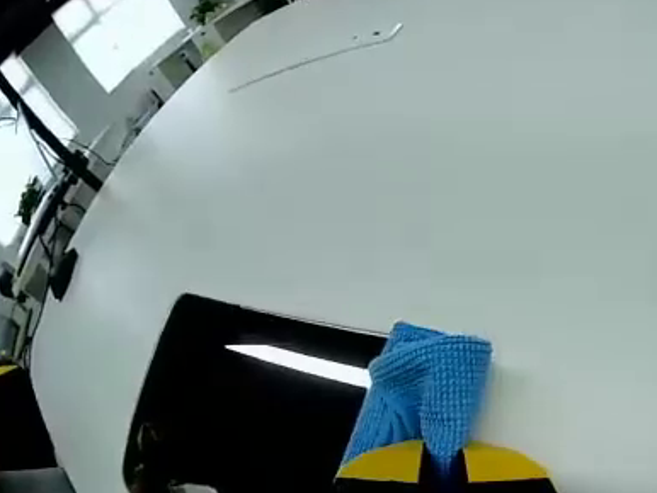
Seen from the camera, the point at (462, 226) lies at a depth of 17.4 cm.
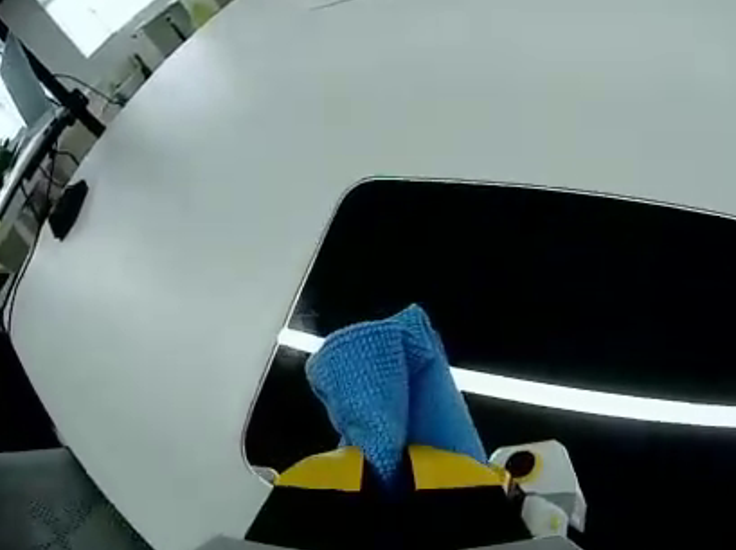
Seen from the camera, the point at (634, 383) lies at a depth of 10.8 cm.
